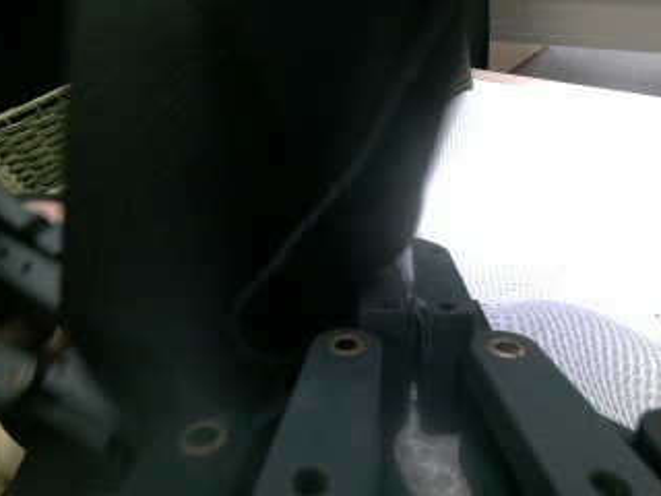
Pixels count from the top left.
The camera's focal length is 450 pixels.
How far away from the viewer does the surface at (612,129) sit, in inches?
12.6
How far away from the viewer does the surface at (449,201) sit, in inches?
12.5
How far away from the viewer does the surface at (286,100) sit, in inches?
2.8
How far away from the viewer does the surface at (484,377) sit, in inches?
2.5
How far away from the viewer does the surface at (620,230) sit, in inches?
9.9
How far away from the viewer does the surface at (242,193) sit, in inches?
2.9
